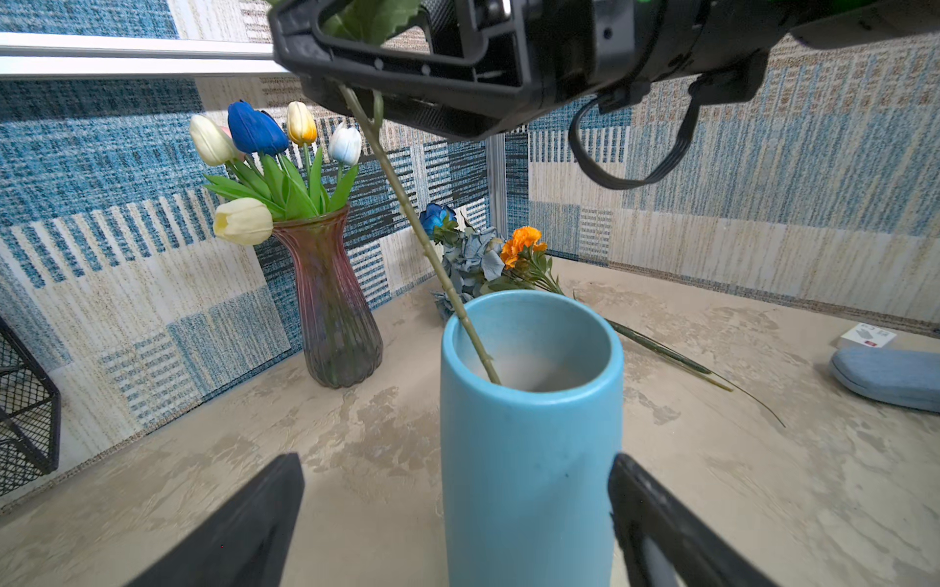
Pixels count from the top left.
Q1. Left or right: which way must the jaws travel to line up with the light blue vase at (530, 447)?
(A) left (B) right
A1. (B) right

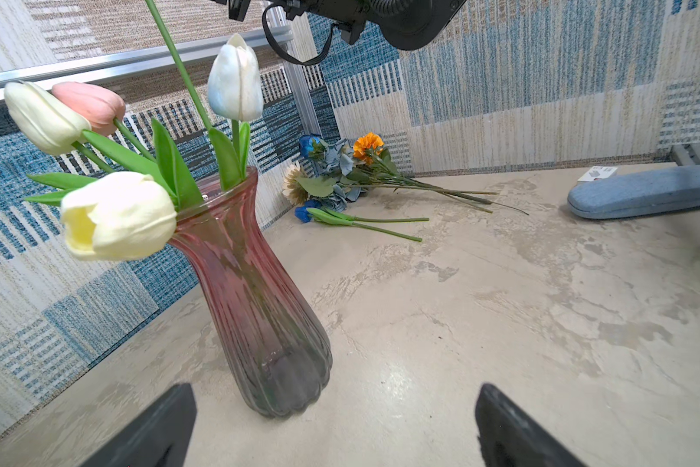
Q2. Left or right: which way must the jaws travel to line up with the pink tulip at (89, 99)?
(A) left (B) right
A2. (A) left

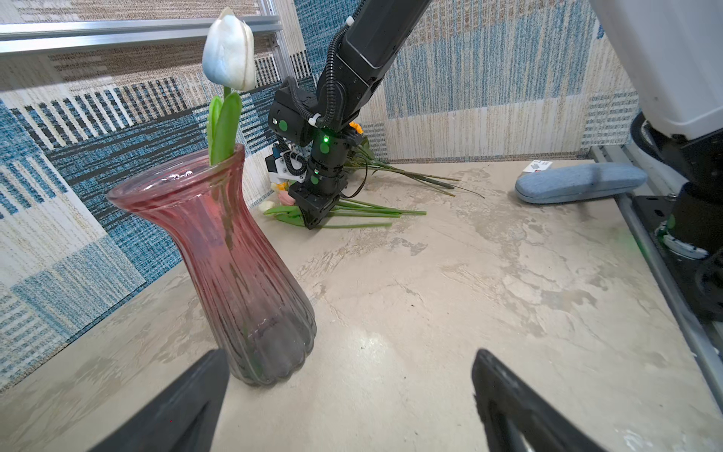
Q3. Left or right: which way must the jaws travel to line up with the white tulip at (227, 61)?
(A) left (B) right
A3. (A) left

